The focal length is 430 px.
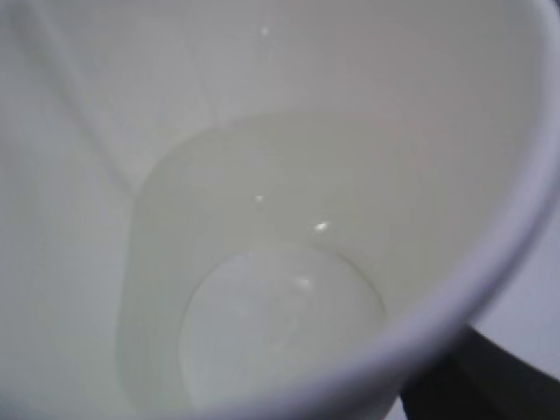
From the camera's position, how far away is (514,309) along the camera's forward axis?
0.282 meters

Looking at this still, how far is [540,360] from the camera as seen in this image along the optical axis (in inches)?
10.18

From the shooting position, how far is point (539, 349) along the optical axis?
0.861 feet

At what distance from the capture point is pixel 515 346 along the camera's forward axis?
0.874 feet

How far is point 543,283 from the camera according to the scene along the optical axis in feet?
0.954

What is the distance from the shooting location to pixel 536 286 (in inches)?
11.40

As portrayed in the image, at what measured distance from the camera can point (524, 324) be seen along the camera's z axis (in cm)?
27.4
